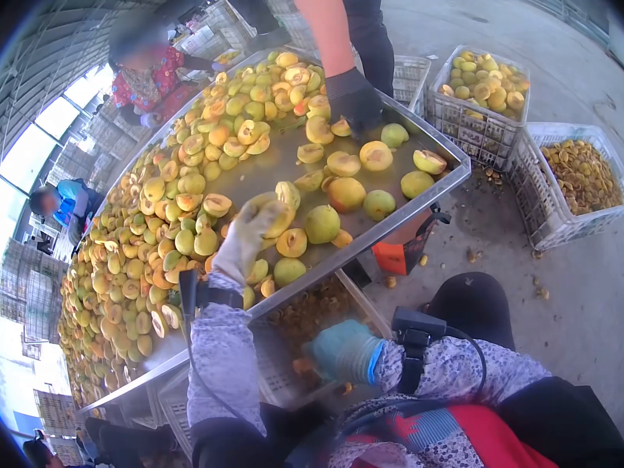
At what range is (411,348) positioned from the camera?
0.801ft

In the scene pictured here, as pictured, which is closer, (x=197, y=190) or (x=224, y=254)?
(x=224, y=254)

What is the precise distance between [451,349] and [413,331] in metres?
0.054

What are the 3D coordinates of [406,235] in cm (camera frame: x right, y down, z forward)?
(30.0, 0.3, 72.3)

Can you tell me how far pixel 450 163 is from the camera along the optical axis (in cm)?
37.9

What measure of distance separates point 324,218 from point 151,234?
0.546 metres

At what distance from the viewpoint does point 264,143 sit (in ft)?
1.843

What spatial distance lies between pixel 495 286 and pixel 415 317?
14.4cm

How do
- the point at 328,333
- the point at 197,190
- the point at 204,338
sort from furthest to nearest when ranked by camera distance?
the point at 197,190, the point at 328,333, the point at 204,338

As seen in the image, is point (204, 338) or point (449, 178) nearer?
point (204, 338)

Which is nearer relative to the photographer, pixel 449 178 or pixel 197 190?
pixel 449 178

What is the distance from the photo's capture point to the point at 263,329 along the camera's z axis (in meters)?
0.776

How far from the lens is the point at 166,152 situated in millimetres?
883

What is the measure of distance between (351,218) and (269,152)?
0.335m

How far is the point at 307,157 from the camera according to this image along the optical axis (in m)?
0.497

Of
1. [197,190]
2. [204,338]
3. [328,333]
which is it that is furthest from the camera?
[197,190]

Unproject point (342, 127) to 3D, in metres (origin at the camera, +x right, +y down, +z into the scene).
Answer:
(0.063, -0.230, 0.478)

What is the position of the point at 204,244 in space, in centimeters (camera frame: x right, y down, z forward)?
(-23.5, 2.2, 48.7)

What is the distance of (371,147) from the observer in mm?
432

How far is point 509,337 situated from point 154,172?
1.256m

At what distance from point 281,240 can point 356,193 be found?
0.523 ft

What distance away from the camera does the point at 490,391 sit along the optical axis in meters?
0.178

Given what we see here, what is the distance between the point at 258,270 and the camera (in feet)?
1.370
